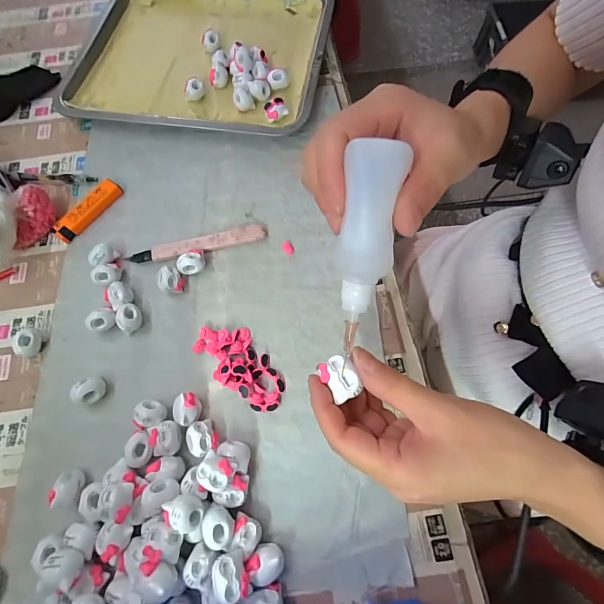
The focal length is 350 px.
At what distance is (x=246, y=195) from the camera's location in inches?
14.43

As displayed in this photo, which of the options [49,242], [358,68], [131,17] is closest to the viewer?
[49,242]

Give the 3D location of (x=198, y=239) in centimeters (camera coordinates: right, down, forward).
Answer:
(-10.4, -6.4, 34.2)

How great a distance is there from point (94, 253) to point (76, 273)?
32 millimetres

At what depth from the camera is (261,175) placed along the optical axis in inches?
14.92

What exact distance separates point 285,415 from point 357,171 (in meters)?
0.209

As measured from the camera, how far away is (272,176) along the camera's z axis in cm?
37.6

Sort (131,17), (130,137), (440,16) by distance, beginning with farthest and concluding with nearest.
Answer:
1. (440,16)
2. (131,17)
3. (130,137)

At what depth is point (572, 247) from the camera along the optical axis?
27.0 cm

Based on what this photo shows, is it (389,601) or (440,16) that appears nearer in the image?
(389,601)

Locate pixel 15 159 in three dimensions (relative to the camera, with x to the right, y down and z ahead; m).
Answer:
(-0.346, -0.172, 0.400)

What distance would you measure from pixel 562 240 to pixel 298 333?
8.87 inches

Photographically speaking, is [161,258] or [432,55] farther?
[432,55]

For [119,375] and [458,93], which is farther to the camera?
[119,375]

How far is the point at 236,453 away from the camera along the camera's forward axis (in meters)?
0.268

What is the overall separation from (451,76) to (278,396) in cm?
188.7

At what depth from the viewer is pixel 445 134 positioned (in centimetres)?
16.2

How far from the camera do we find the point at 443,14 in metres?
1.720

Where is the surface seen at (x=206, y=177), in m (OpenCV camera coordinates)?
(-0.108, -0.140, 0.379)

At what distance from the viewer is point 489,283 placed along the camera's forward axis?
33.6cm

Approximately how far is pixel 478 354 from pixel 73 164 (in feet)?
1.594

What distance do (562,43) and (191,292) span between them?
0.369m

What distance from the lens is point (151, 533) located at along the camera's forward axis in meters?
0.236
